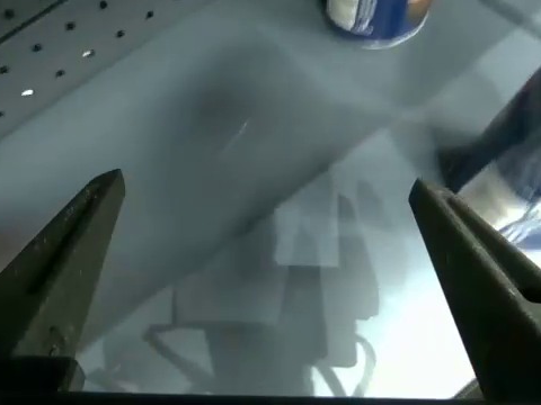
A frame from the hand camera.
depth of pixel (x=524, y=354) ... 7.8 cm
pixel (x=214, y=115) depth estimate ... 23.4 cm
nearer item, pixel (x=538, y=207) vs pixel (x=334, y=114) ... pixel (x=538, y=207)
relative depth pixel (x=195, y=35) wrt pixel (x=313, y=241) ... 4.8 cm
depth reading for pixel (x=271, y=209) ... 21.1 cm
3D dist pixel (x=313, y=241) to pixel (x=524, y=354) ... 13.0 cm
